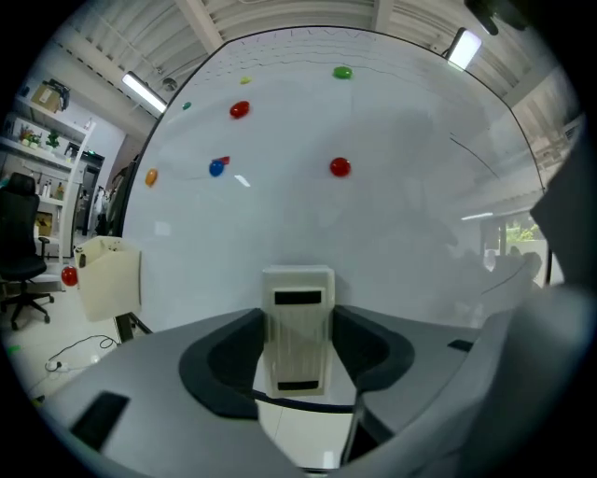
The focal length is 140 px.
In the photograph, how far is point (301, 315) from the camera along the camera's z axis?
0.294 feet

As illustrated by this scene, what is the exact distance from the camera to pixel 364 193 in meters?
0.13

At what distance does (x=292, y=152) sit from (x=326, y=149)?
0.04m

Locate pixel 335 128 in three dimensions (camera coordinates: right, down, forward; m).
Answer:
(0.043, -0.126, 0.139)

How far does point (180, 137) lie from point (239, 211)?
203 millimetres

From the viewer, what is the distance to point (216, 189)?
15.0cm

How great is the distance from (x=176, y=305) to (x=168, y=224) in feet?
0.38

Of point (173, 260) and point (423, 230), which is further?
point (173, 260)

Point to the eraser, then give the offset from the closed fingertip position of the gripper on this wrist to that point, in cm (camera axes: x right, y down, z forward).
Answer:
[298,322], offset (-0.7, 0.7, -2.1)

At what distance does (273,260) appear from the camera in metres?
0.14

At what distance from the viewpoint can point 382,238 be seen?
0.409ft

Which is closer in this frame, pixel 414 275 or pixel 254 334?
pixel 254 334

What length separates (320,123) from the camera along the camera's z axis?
0.14 metres

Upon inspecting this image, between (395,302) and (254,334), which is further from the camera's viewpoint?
(395,302)

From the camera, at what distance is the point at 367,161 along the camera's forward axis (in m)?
0.13

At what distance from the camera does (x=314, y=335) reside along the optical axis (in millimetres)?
88

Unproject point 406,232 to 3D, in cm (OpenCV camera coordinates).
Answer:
(10.8, -0.3, 12.2)

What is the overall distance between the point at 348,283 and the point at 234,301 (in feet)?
0.39
